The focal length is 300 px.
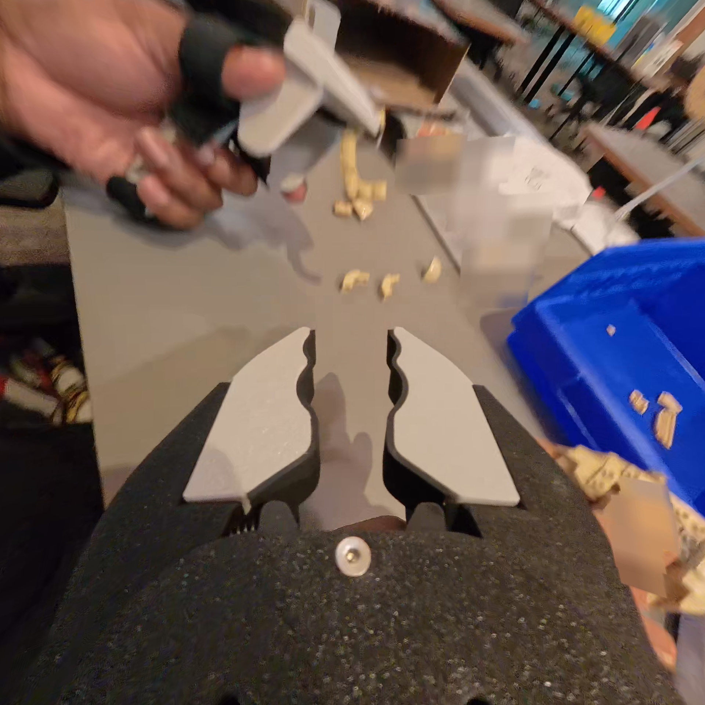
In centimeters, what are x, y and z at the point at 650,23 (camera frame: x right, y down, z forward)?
(256.4, -282.9, 254.2)

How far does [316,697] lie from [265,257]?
233 millimetres

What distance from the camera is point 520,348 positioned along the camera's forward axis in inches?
10.15

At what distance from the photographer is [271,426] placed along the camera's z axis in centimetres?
7.8

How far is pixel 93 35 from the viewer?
129 mm

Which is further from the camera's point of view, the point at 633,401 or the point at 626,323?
the point at 626,323

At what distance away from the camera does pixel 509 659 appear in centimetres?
4.0

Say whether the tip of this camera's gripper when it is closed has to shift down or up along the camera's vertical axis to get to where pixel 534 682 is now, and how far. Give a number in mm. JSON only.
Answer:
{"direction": "down", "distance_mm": 52}

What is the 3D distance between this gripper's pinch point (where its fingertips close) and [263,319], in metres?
0.09

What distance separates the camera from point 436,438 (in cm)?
7.5

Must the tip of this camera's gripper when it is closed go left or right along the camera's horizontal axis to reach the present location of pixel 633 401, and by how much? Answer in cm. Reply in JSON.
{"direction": "right", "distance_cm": 27.2}

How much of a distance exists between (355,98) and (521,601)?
0.20 metres

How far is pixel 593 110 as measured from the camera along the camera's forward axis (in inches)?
155.11

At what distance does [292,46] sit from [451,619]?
20.8cm

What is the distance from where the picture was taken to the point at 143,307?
0.589 feet

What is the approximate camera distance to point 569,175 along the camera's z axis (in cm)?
46.5

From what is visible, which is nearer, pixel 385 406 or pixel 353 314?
pixel 385 406

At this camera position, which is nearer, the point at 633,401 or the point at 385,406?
the point at 385,406

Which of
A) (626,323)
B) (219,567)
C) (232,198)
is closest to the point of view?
(219,567)

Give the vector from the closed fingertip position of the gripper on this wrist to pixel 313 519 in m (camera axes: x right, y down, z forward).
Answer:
(-0.021, 0.098, 0.013)

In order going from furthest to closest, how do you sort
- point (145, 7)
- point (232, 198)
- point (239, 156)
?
point (232, 198)
point (239, 156)
point (145, 7)

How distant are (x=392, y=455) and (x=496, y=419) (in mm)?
33

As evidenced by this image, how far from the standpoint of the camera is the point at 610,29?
305.5 centimetres

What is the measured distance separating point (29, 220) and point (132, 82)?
4.240 feet

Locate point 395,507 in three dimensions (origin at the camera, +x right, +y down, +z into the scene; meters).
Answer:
(0.025, 0.091, 0.174)

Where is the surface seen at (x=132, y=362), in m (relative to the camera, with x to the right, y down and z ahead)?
(-0.122, 0.005, 0.164)

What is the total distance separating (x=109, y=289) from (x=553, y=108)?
5.80 meters
